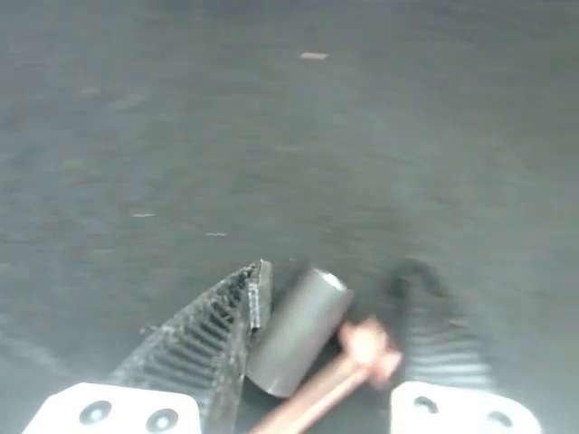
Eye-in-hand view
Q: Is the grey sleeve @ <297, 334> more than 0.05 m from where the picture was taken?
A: yes
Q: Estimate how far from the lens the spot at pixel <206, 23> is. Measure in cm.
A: 14.9 cm
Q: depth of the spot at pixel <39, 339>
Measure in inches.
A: 5.8 in
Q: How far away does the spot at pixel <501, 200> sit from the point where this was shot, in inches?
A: 5.2 in
